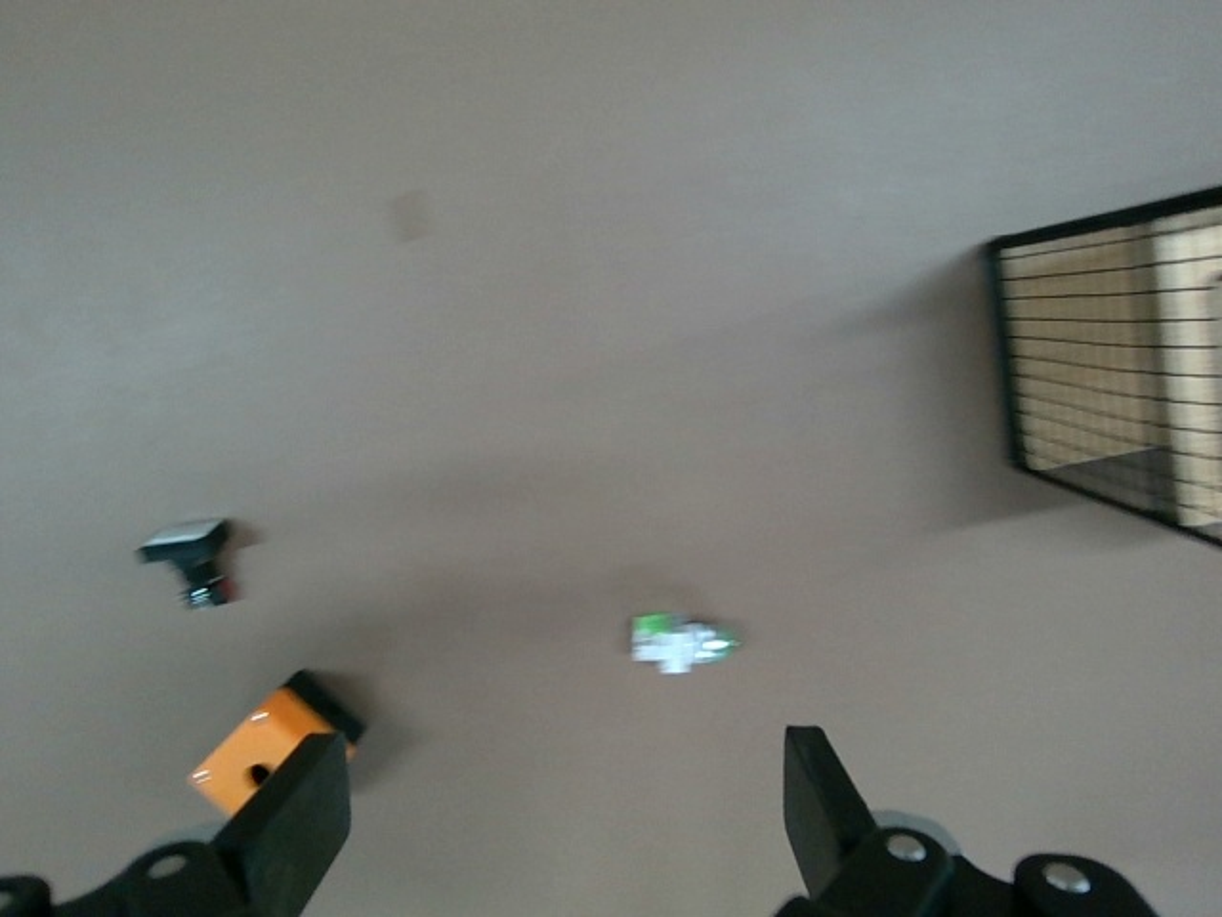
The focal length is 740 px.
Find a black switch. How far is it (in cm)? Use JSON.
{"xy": [188, 554], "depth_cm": 50.8}
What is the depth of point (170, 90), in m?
0.48
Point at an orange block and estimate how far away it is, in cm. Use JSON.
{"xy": [258, 744], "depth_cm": 50.3}
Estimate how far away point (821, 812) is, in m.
0.12
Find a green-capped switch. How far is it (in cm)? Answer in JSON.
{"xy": [678, 642], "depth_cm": 51.3}
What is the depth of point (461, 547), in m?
0.54
